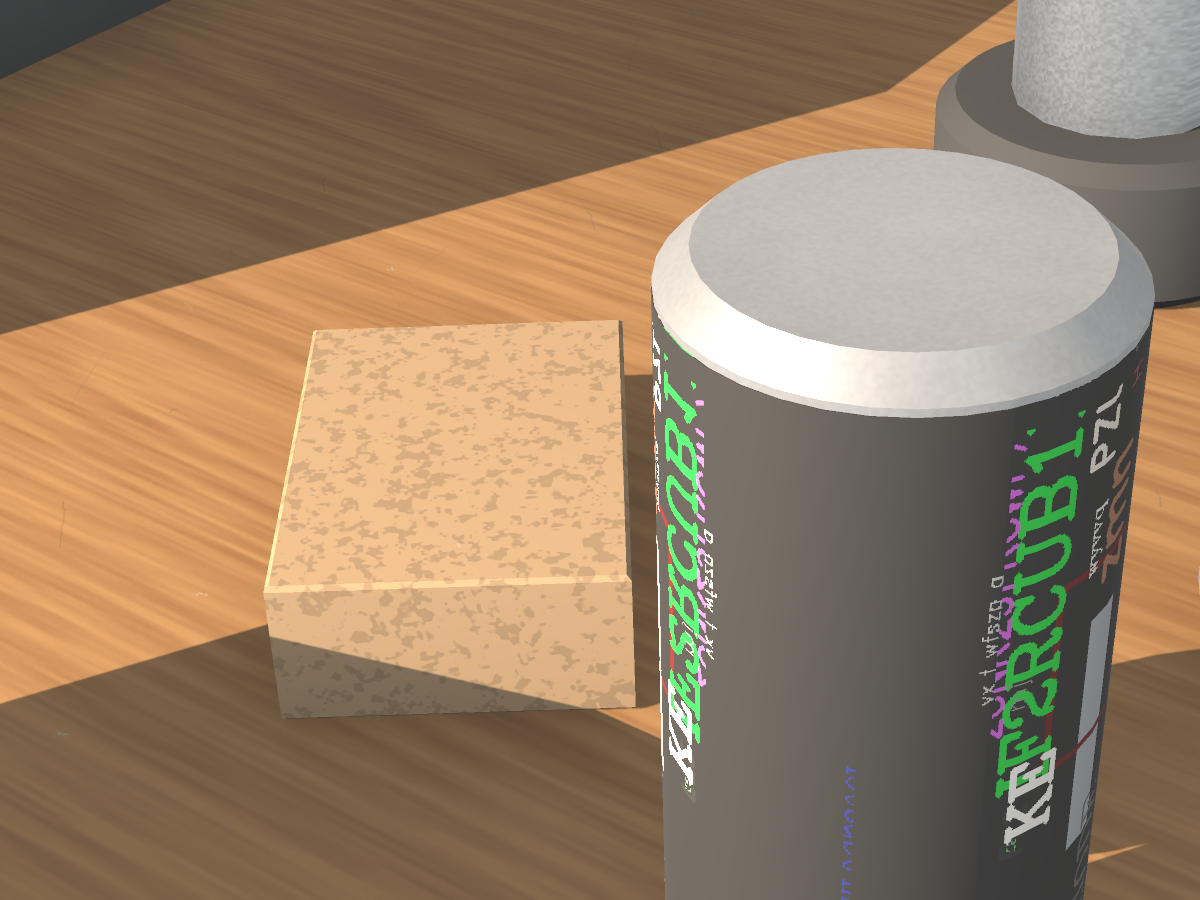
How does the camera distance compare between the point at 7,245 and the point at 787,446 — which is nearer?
the point at 787,446

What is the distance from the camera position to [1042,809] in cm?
25.1

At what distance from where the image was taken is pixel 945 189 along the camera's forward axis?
24.5 cm

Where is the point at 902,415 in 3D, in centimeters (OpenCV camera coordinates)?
(2.9, -0.3, 21.6)

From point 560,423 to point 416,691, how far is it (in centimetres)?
5.8

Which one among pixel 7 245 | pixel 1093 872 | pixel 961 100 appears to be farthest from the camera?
pixel 7 245

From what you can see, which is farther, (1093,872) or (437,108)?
(437,108)

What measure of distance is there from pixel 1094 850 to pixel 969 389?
0.154 metres

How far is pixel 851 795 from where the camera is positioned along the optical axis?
24.4cm

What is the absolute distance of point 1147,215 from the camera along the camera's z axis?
46.8 centimetres

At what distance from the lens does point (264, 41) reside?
0.624 m

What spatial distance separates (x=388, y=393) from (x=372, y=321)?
0.268 ft

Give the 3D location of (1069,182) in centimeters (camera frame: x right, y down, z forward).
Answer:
(9.9, -5.6, 46.8)

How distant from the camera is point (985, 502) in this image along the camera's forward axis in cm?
22.2

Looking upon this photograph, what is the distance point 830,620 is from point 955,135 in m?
0.276

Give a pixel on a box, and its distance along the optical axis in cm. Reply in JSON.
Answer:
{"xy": [456, 524], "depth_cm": 37.8}

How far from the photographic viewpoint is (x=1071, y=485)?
0.226 metres

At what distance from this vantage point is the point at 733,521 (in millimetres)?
232
